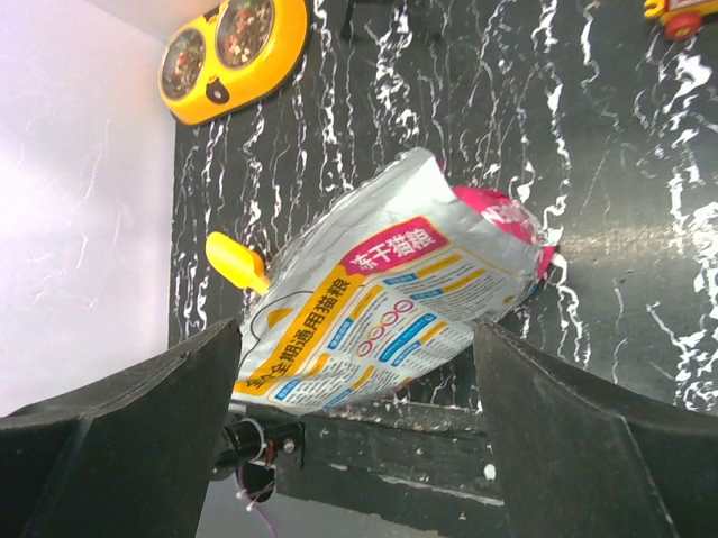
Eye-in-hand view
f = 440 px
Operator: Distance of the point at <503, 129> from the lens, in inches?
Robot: 21 inches
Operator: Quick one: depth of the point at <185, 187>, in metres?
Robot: 0.87 metres
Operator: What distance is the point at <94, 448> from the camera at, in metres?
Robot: 0.07 metres
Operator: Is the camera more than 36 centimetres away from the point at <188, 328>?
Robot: Yes
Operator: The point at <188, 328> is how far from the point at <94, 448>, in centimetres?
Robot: 81 centimetres
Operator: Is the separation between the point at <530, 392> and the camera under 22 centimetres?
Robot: Yes
